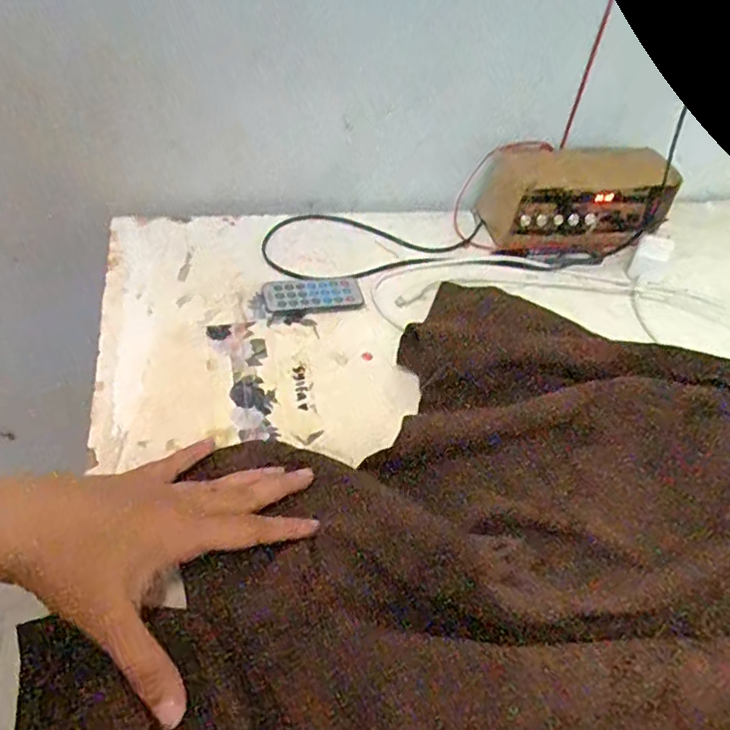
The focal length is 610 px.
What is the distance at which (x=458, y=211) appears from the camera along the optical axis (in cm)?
64.2

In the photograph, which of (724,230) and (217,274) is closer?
(217,274)

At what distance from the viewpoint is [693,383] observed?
45.5cm

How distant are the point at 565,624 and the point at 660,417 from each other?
18.0 cm

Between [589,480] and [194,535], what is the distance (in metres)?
0.24

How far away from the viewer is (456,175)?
73.8cm

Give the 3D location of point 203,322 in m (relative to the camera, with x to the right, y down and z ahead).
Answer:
(-0.133, -0.035, 0.505)

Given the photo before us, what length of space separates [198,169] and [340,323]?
0.19 meters

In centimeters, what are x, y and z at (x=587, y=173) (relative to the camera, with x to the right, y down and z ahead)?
(23.4, -20.1, 64.3)

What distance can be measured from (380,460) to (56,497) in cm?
18.6

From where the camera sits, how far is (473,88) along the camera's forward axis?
0.68 metres

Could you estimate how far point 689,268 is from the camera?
0.64 m

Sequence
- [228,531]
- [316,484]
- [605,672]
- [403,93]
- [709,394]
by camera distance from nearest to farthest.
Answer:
[605,672] → [228,531] → [316,484] → [709,394] → [403,93]

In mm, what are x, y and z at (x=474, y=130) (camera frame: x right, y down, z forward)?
(127, -273, 713)

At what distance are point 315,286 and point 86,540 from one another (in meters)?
0.30

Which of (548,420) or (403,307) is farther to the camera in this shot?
(403,307)

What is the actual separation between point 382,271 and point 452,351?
138mm

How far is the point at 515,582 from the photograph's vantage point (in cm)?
33.8

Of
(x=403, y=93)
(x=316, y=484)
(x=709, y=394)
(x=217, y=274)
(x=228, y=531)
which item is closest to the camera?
(x=228, y=531)

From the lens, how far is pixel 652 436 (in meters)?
0.42

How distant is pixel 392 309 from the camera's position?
540mm

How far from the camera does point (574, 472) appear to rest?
0.39 metres

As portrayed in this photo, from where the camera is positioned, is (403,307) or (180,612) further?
(403,307)
